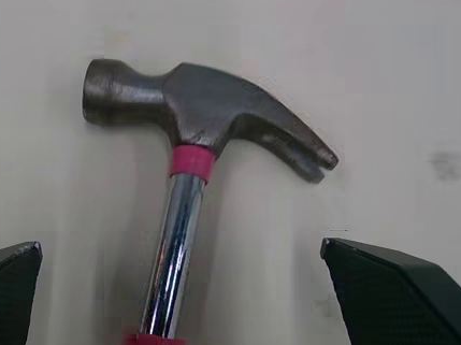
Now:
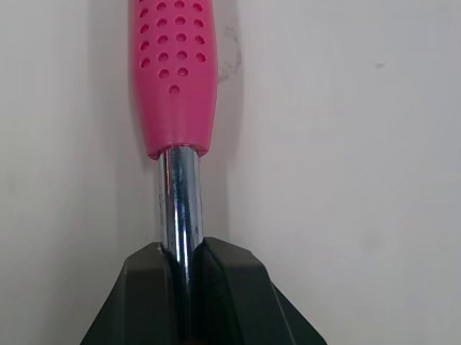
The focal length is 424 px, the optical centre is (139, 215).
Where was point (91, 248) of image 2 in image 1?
out of view
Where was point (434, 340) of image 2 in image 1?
out of view
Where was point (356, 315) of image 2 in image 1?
out of view
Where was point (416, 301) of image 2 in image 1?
out of view
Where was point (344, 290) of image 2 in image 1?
out of view
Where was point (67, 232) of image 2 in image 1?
out of view
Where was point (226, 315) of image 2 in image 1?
on the gripper
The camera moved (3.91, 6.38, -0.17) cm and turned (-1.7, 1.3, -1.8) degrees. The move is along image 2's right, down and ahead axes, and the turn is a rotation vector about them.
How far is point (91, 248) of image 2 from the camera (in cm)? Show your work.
In image 1: out of view, so can't triangulate
Depth by eye ~ 10.6 cm
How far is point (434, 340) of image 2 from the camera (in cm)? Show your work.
In image 1: out of view, so can't triangulate
Depth by eye ~ 9.4 cm
